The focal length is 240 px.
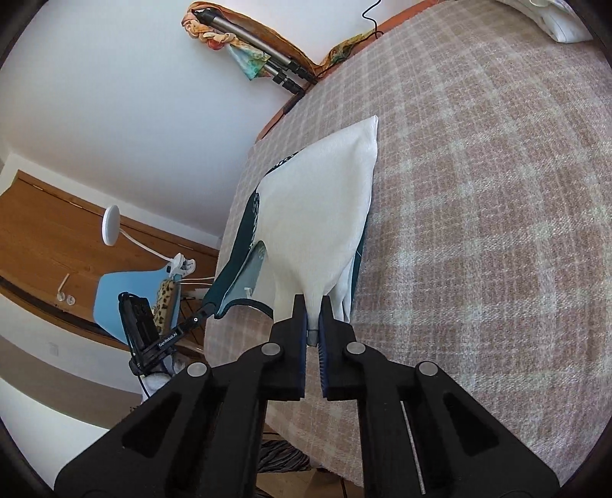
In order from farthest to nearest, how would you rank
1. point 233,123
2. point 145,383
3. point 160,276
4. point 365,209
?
1. point 160,276
2. point 233,123
3. point 145,383
4. point 365,209

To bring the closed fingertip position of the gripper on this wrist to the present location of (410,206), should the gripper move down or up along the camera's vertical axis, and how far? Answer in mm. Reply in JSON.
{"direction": "up", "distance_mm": 62}

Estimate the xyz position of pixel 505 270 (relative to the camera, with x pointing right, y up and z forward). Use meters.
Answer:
(0.107, -0.015, 0.093)

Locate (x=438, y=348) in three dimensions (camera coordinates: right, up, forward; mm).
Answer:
(76, -61, 111)

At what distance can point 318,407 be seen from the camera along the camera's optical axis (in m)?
0.167

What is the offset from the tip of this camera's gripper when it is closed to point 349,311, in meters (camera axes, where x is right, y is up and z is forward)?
(0.033, -0.017, 0.048)

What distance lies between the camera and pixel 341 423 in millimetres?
146

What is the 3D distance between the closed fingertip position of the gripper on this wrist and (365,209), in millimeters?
98

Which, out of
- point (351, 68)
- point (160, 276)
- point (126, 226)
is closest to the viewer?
point (351, 68)

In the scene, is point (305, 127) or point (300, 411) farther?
point (305, 127)

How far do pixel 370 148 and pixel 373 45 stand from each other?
247 millimetres

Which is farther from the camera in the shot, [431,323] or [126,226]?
[126,226]

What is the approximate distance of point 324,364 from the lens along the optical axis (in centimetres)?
7.4

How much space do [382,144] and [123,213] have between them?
69.01 inches

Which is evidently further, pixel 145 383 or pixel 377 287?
pixel 145 383

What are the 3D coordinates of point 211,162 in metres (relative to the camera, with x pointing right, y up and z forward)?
(-0.379, 0.318, 0.851)

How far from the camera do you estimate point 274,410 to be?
0.206 meters

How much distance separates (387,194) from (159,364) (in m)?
0.374

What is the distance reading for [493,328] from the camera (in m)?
0.089

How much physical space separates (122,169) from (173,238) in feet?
2.235

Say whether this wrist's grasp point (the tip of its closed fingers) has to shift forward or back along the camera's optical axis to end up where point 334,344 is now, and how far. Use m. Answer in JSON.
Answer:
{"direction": "back", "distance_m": 0.047}

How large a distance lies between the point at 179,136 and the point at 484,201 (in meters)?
0.890

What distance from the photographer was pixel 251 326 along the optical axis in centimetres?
29.5

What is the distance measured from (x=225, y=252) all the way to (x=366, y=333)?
1.372 feet

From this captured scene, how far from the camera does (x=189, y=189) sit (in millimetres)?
1085

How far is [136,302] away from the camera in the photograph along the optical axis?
0.301 metres

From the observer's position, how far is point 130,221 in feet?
4.267
